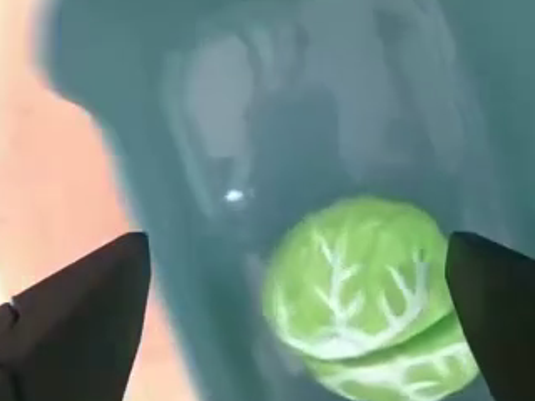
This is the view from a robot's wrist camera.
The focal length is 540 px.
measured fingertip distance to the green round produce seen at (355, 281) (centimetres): 2.1
